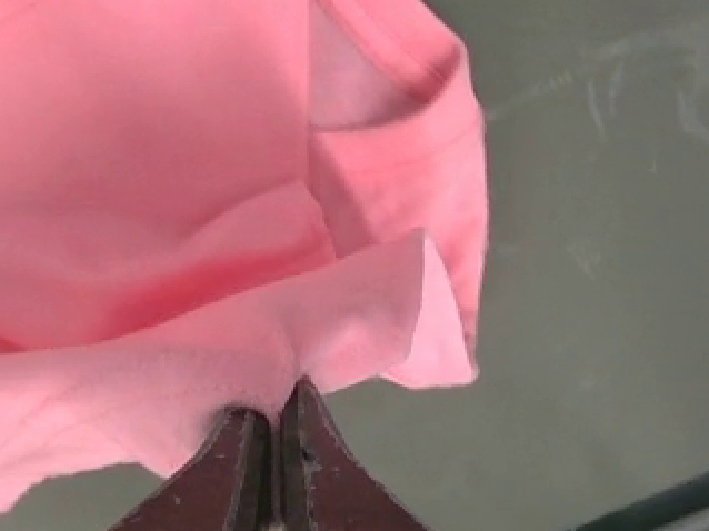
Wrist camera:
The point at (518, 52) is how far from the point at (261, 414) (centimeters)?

I'd say 18.8 centimeters.

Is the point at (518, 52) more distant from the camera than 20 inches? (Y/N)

N

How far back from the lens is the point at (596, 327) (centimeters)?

32.5 centimeters or so.

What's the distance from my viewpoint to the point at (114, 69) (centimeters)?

25.6 centimeters.

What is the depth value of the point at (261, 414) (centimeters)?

12.5 centimeters, roughly.

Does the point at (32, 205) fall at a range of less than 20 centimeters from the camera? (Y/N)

N

